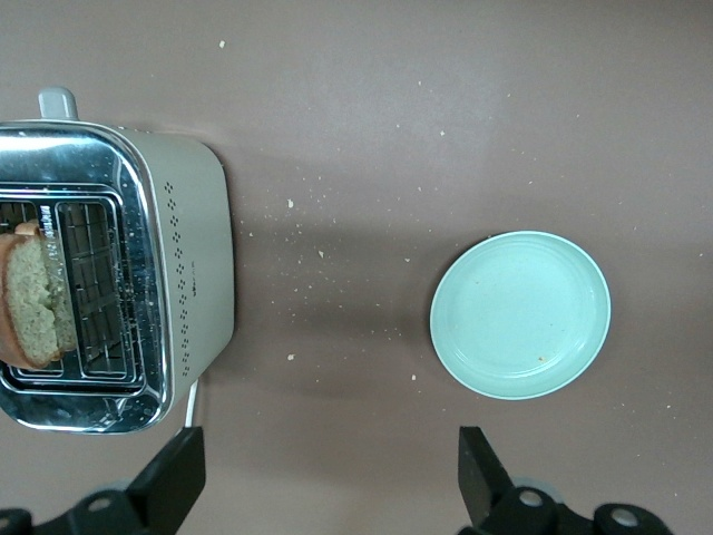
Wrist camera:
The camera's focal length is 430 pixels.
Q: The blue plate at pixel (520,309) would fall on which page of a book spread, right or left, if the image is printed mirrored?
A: left
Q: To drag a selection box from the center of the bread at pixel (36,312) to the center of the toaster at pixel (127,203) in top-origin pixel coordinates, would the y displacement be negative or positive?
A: negative
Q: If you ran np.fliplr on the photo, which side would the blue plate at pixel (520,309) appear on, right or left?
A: left
